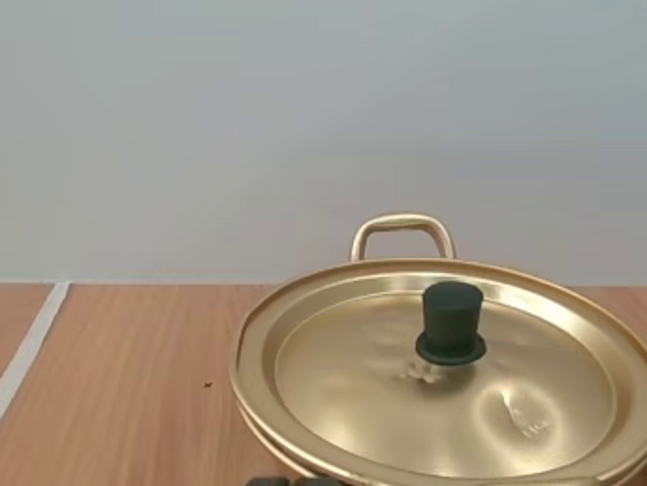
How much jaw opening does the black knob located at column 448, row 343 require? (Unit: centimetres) 2.0 cm.
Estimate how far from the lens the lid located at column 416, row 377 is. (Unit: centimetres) 27.0 cm.
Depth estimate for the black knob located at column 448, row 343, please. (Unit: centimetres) 27.8 cm.
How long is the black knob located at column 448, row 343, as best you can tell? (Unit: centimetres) 3.2 cm.
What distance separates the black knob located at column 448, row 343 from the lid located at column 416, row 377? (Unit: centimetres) 1.9 cm.
